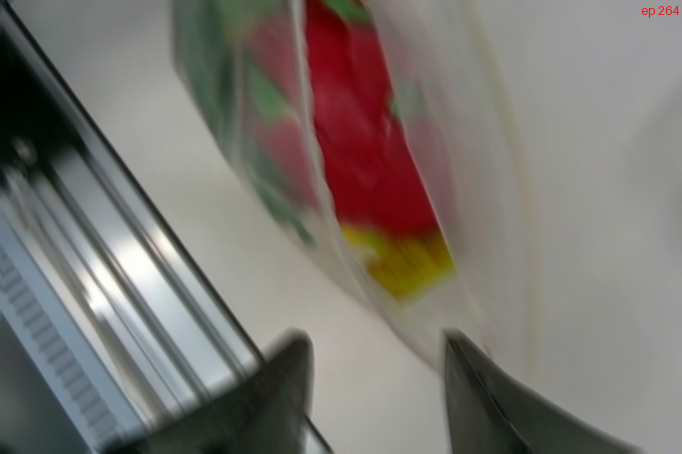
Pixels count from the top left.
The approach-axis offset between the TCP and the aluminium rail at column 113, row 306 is 15 centimeters.
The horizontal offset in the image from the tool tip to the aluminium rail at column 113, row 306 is 19 centimeters left.
